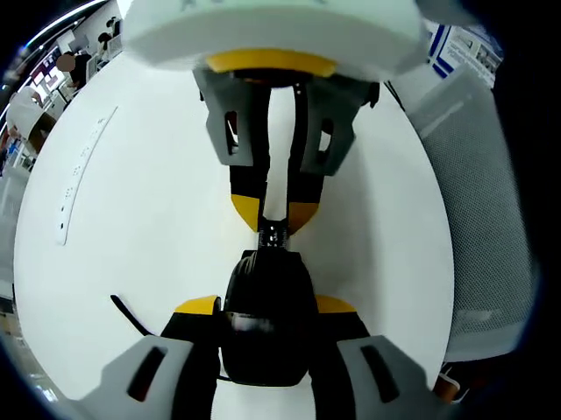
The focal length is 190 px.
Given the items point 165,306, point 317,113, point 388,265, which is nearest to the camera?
point 317,113

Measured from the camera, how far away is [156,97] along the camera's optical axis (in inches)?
9.25

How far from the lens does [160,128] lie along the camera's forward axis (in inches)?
8.09

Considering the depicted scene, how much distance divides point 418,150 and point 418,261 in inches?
7.03

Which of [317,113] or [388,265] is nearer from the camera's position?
[317,113]

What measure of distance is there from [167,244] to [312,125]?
15.8cm

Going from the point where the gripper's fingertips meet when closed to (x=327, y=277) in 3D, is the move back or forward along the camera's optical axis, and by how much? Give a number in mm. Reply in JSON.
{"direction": "forward", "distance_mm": 37}

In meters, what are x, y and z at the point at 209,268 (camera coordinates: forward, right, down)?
(0.151, -0.056, 0.046)

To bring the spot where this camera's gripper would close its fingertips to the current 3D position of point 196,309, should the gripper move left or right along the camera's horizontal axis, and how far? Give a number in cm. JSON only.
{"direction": "left", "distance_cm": 4.4}

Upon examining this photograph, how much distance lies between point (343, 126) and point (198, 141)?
174 mm

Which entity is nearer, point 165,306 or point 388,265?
point 165,306

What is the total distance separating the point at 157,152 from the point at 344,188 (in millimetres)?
227

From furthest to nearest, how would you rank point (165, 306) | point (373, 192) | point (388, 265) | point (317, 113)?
point (373, 192) > point (388, 265) > point (165, 306) > point (317, 113)

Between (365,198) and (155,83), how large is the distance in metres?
0.443

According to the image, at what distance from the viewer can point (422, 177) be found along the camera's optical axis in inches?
7.74

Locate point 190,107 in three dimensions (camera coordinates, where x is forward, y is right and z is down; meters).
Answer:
(0.220, -0.123, -0.160)

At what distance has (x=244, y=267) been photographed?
0.320ft

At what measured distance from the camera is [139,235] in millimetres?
156

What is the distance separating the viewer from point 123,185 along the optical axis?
0.573 feet

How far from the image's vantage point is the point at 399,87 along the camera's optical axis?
243 millimetres

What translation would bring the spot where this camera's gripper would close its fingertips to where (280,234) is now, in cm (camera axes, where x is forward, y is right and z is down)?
(3.8, 0.2, -4.3)

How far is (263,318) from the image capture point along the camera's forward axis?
0.233ft

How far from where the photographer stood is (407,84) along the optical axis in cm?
22.3

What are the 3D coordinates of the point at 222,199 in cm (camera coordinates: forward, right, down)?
(17.2, -4.9, -1.5)

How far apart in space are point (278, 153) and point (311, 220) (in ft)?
0.265

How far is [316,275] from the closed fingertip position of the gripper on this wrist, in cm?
5.0
